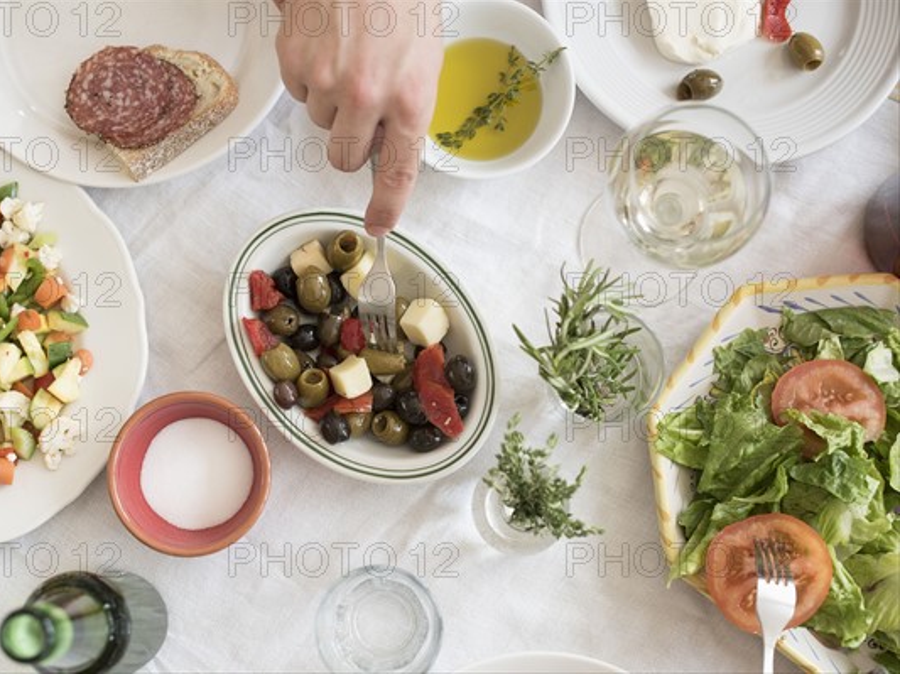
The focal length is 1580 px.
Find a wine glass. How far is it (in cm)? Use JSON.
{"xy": [679, 193], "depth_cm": 96.6}
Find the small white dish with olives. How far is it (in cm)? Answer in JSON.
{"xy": [343, 367], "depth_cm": 97.3}
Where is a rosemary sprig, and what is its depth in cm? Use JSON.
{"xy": [586, 345], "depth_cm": 94.9}
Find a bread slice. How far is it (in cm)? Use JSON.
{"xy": [201, 119], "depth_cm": 100.1}
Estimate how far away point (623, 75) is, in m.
1.034
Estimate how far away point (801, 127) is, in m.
1.030
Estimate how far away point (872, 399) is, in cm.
96.2
